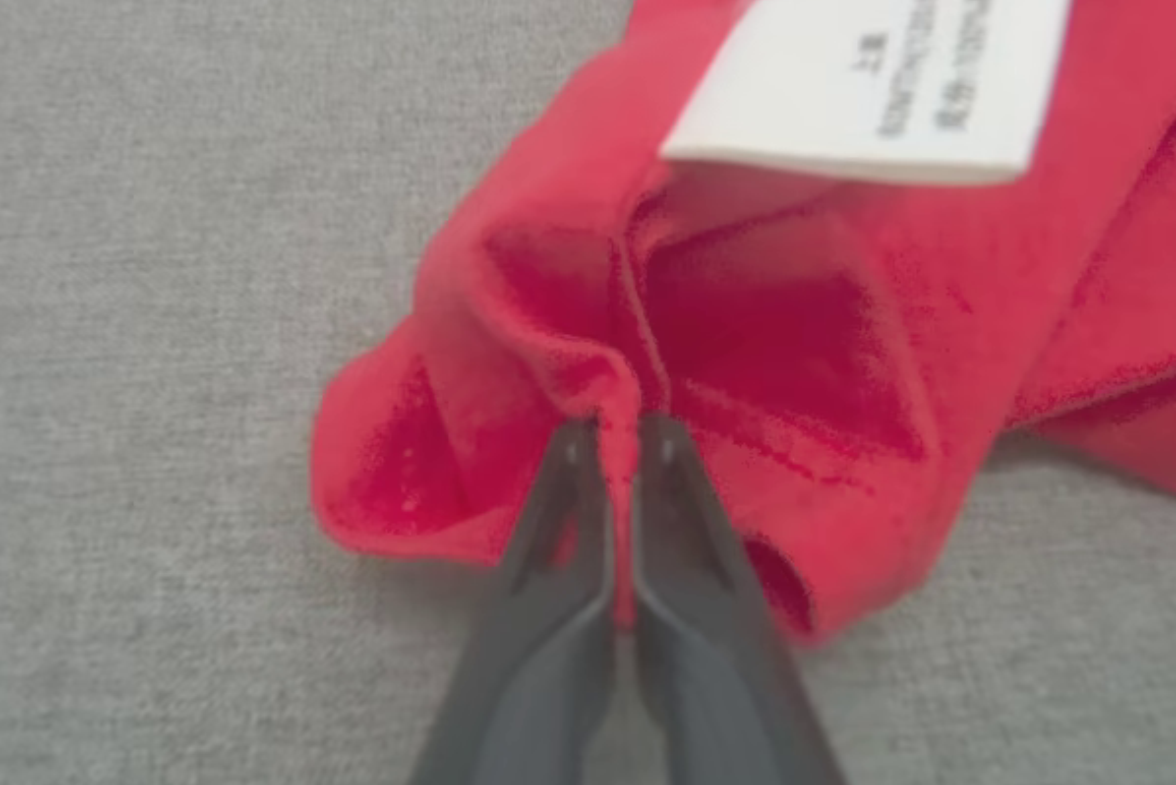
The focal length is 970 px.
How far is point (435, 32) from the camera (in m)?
0.187
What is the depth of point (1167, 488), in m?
0.135
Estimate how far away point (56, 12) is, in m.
0.186
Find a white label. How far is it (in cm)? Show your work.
Pixel: (878, 81)
Opposite edges: (710, 66), (1057, 66)
Apparent size = 1057 - 710 = 347 px
Actual size ≈ 3.2 cm
Distance from the camera = focal length · actual size / apparent size = 970 · 3.2 / 347 = 8.9 cm
